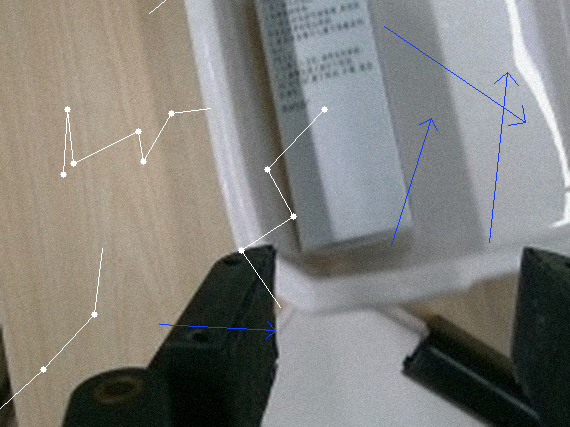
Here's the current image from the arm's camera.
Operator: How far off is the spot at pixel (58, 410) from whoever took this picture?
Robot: 27.2 centimetres.
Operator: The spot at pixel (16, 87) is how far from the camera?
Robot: 29.9 centimetres.
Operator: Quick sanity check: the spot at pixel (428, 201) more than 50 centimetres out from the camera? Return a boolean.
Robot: False
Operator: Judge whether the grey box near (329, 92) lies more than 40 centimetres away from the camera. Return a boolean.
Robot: False
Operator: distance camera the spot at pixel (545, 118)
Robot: 25.5 centimetres.
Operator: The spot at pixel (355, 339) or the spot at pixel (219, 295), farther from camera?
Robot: The spot at pixel (355, 339).
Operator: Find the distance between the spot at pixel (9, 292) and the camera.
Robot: 28.4 centimetres.
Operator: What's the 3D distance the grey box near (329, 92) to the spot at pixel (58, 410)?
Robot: 20.1 centimetres.
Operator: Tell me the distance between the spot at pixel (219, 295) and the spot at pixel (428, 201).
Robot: 19.0 centimetres.
